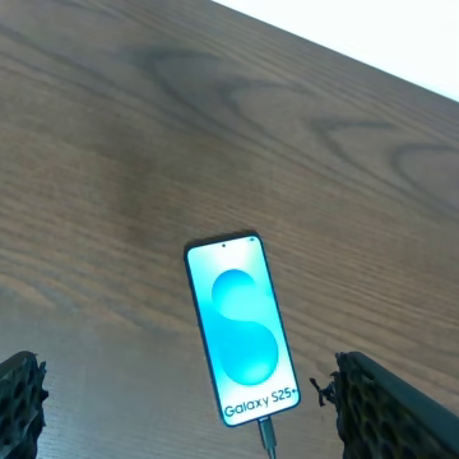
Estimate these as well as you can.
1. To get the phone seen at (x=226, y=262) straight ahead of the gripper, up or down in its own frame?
down
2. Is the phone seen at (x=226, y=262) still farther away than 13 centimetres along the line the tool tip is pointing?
yes
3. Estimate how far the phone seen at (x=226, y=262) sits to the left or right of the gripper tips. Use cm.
right by 3.6 centimetres
